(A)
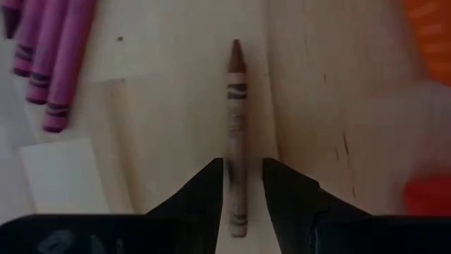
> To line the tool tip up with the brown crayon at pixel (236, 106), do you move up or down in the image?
Up
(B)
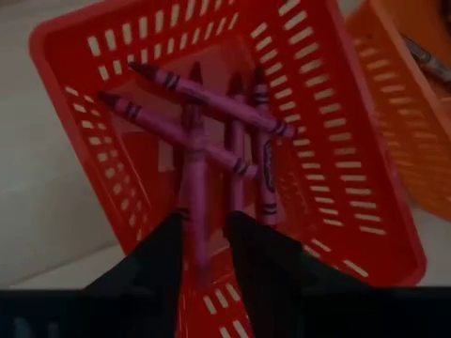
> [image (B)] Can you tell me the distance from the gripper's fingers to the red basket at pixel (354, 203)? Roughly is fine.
8 centimetres
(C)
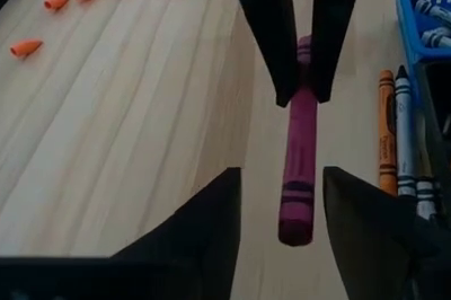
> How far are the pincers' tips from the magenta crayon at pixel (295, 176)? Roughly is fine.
2 centimetres
